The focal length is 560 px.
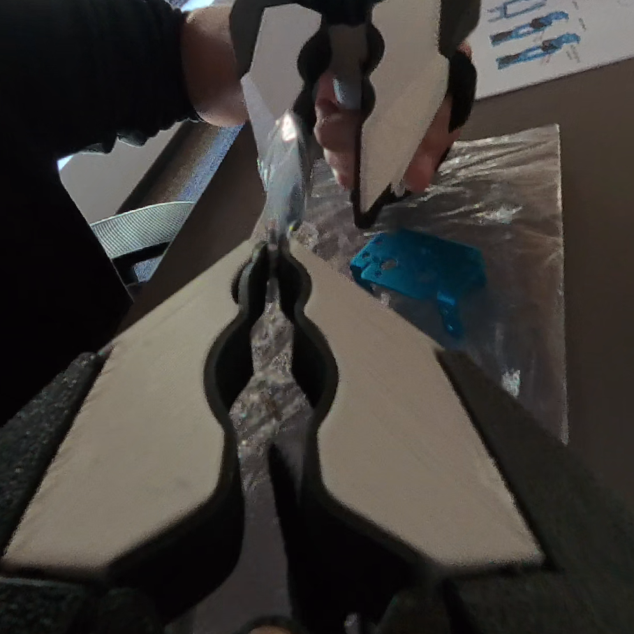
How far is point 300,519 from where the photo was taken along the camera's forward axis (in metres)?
0.214

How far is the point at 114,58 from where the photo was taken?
0.422 m

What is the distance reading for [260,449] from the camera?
0.243 m

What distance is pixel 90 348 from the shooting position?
42.2cm

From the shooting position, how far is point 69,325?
1.320 ft
